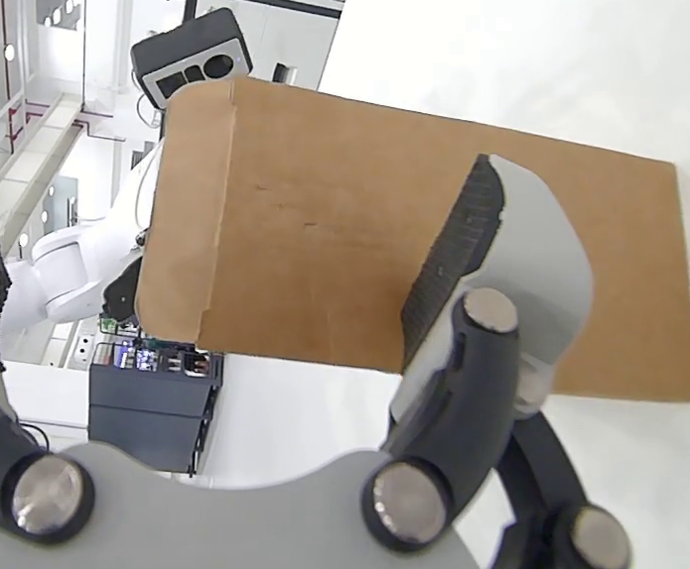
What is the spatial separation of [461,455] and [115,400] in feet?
19.566

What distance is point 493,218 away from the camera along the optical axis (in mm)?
95

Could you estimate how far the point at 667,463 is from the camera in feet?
0.619

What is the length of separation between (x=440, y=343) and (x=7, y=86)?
284.94 inches

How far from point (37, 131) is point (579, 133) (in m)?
6.811

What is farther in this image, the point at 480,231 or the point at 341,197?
the point at 341,197

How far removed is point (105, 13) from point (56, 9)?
731 millimetres

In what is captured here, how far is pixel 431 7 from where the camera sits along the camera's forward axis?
36.7cm

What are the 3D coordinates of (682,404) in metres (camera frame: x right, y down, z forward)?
(0.108, 0.038, 0.184)

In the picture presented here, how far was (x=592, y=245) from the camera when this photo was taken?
0.540 feet

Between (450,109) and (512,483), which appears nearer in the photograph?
(512,483)

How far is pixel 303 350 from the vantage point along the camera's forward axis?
0.416ft

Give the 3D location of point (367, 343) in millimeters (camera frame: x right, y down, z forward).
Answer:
(4, 15, 133)

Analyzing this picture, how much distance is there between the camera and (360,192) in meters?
0.138

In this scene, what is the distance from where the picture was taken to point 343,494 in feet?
0.225

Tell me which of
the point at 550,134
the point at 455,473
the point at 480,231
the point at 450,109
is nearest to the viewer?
the point at 455,473

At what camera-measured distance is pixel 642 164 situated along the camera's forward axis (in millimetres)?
173

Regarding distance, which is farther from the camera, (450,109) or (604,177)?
(450,109)

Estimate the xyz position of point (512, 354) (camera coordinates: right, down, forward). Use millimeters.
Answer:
(25, 10, 84)

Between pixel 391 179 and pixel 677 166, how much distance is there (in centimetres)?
11.2

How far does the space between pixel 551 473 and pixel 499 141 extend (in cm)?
10.2

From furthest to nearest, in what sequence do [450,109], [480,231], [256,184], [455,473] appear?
[450,109]
[256,184]
[480,231]
[455,473]

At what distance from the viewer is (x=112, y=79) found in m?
5.475
